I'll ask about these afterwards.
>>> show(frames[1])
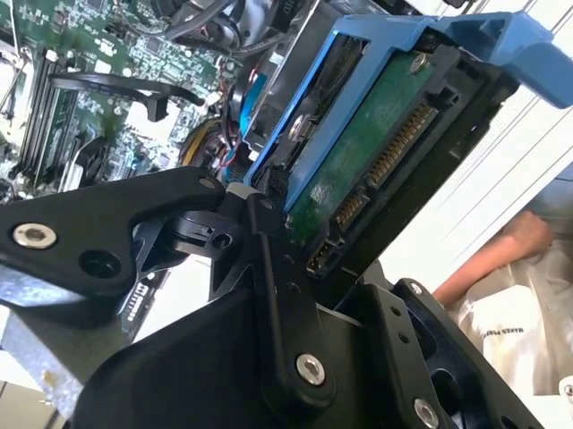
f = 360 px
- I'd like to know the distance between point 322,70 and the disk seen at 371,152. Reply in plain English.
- Around 81 millimetres, point to point.
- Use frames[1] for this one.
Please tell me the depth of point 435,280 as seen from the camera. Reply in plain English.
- About 514 millimetres from the camera.
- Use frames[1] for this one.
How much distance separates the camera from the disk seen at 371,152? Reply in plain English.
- Around 100 millimetres.
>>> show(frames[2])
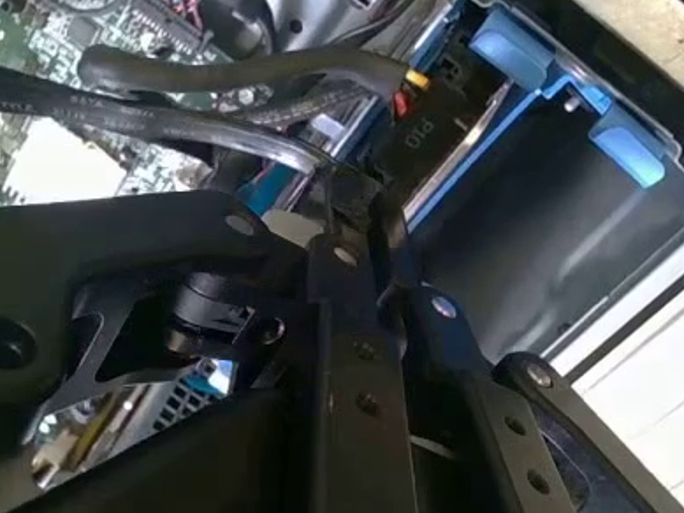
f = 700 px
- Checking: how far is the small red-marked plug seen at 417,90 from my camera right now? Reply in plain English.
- 144 millimetres or so.
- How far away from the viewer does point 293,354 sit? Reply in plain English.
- Roughly 96 millimetres.
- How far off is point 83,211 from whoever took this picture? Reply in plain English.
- 92 millimetres from the camera.
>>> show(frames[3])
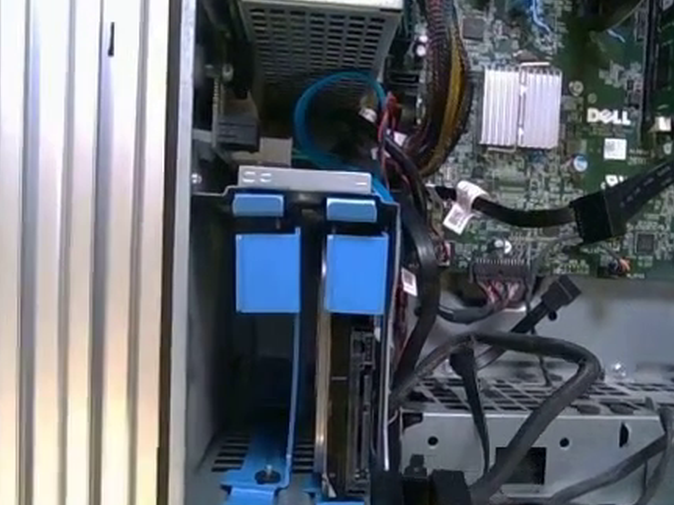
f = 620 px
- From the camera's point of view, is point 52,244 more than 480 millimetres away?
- Nope.
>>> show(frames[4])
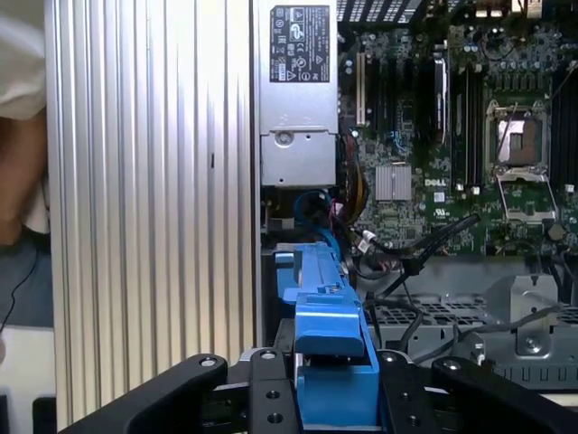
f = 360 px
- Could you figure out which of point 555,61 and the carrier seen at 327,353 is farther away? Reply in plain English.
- Farther: point 555,61
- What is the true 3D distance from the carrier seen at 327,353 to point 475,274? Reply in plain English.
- Around 422 millimetres.
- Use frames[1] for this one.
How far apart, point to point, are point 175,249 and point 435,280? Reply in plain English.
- It comes to 489 millimetres.
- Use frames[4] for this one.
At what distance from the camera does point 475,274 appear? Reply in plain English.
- Somewhere near 460 millimetres.
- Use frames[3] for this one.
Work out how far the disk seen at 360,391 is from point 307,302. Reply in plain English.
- Around 37 millimetres, point to point.
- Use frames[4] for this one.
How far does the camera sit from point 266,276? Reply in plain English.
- Maybe 323 millimetres.
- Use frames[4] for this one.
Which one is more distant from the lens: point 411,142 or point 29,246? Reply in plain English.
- The farther one is point 29,246.
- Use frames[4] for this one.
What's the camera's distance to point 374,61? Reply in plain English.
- The camera is 428 millimetres from point 374,61.
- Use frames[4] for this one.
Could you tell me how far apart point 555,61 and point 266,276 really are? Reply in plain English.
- That's roughly 435 millimetres.
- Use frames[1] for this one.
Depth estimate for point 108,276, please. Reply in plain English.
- It's roughly 69 millimetres from the lens.
